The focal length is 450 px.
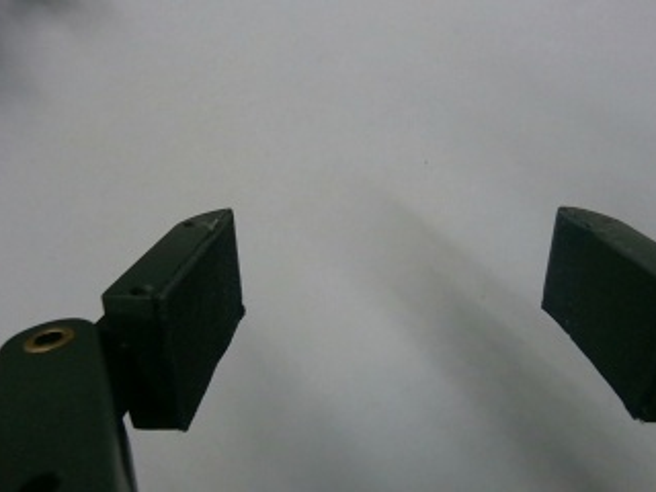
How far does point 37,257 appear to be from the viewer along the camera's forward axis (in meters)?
0.215

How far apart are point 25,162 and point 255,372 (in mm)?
182

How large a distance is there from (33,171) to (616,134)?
27.2 cm

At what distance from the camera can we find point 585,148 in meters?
0.155

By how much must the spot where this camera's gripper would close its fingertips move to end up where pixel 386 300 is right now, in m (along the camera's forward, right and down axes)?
(0.044, 0.003, 0.013)

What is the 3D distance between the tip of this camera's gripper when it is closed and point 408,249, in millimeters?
51

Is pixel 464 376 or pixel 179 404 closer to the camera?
pixel 179 404

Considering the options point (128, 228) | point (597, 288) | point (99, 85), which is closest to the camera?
point (597, 288)

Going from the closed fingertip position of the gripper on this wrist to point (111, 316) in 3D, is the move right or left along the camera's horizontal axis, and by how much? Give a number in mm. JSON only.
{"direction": "left", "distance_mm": 52}

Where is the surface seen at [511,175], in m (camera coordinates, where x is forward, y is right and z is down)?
(0.160, 0.068, -0.026)

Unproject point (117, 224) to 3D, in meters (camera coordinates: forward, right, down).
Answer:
(0.208, -0.094, -0.010)

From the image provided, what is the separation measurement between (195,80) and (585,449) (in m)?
0.229

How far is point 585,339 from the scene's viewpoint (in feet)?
0.286

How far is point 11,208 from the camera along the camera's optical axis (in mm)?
235

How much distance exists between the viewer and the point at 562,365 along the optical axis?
128 mm

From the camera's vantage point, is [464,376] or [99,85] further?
[99,85]

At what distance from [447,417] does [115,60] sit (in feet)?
0.841

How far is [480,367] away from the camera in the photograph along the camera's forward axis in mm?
136

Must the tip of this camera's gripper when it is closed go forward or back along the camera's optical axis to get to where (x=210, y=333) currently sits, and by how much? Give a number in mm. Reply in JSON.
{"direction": "back", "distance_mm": 23}

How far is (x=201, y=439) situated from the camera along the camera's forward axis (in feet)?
0.511

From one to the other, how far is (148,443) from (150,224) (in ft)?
0.296

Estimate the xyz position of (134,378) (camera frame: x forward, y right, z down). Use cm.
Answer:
(7.6, -3.2, 2.2)

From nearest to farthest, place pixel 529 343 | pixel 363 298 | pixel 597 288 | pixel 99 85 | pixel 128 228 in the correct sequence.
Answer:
1. pixel 597 288
2. pixel 529 343
3. pixel 363 298
4. pixel 128 228
5. pixel 99 85

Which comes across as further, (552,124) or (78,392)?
(552,124)

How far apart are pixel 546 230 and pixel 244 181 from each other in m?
0.123

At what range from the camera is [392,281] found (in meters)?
0.157

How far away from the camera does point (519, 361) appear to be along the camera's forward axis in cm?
13.3
